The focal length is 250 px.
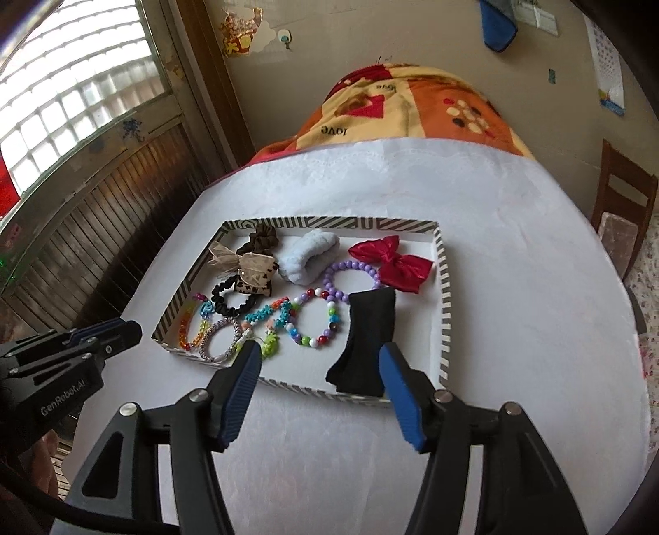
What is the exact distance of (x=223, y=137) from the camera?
0.675 metres

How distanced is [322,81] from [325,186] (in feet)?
1.464

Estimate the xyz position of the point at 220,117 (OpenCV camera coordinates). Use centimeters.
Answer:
(-30.8, -51.9, 63.2)

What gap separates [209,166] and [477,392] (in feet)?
2.734

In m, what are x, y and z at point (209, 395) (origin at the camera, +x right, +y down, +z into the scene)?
(-0.036, 0.038, 0.073)

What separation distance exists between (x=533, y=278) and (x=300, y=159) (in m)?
0.448

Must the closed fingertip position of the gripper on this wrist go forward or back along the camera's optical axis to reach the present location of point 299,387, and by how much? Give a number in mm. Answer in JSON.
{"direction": "forward", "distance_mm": 68}

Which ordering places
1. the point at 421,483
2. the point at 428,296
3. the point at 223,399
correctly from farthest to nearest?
1. the point at 428,296
2. the point at 421,483
3. the point at 223,399

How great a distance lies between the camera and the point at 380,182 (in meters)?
0.383

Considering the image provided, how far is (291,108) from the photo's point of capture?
0.657 metres

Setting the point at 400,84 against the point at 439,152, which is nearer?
the point at 439,152

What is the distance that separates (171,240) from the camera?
0.458 metres

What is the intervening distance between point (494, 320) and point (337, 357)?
0.180 metres

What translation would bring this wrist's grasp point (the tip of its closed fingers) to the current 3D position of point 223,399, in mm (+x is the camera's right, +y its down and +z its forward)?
(-32, 2, -57)

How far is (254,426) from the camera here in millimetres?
212

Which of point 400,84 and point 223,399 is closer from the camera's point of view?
point 223,399

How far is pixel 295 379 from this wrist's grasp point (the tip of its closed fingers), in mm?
127

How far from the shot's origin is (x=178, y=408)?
2.53 inches

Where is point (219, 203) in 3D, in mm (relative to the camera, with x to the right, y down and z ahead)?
(-207, -161, 482)

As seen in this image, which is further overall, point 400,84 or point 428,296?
point 400,84

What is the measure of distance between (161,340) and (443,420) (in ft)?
1.062

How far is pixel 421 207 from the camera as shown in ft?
1.172

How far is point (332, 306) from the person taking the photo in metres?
0.279

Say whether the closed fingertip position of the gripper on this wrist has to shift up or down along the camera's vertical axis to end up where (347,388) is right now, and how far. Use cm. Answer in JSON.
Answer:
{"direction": "down", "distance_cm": 5.5}

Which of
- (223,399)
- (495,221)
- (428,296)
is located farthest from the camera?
(495,221)

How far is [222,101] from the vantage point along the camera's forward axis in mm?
611

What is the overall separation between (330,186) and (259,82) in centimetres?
54.1
